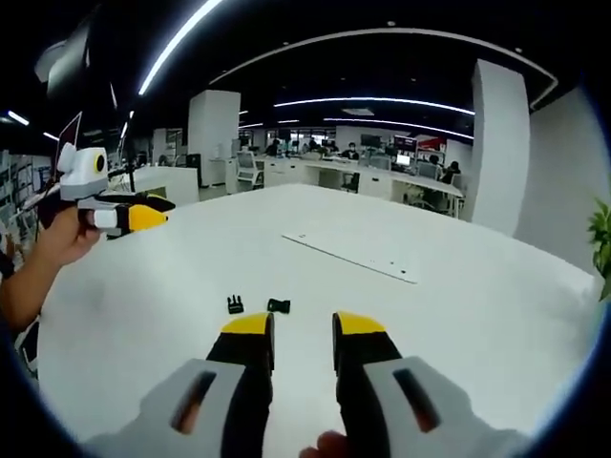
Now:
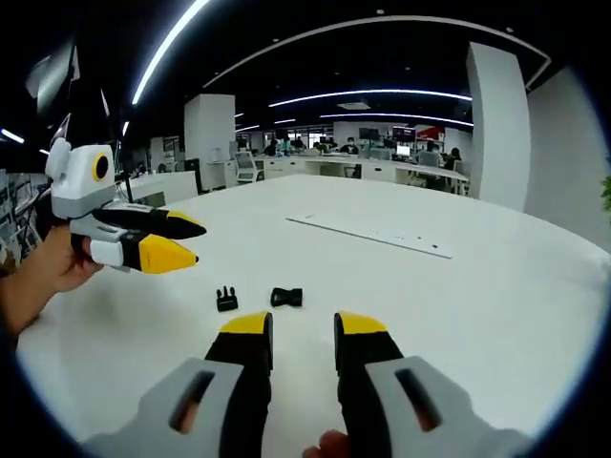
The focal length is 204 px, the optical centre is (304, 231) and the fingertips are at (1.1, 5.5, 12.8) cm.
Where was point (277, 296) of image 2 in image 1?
[272, 305]
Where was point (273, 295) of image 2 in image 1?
[269, 304]
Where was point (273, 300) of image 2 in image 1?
[269, 308]
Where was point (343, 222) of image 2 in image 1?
[330, 243]
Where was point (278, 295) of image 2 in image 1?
[272, 304]
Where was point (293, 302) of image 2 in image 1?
[285, 310]
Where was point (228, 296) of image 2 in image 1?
[236, 303]
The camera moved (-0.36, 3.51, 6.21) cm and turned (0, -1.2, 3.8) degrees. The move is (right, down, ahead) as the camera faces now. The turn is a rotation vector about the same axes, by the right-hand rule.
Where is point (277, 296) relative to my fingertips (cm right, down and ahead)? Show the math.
Match in image 1: (272, 305)
Lens distortion: too large to triangulate
Depth ≈ 17.4 cm
Right of the camera ≈ -2.4 cm
Down from the camera ≈ 5.8 cm
Offset = (right, down, depth) − fingertips = (-2.4, 5.8, 17.4) − (1.1, 5.5, 12.8) = (-3.5, 0.3, 4.6) cm
If I closed now, would that point be between the fingertips? no
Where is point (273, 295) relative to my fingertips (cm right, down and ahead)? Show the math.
Match in image 1: (269, 304)
Lens distortion: too large to triangulate
Depth ≈ 17.6 cm
Right of the camera ≈ -2.8 cm
Down from the camera ≈ 5.7 cm
Offset = (right, down, depth) − fingertips = (-2.8, 5.7, 17.6) − (1.1, 5.5, 12.8) = (-3.9, 0.2, 4.8) cm
If I closed now, would that point be between the fingertips? no
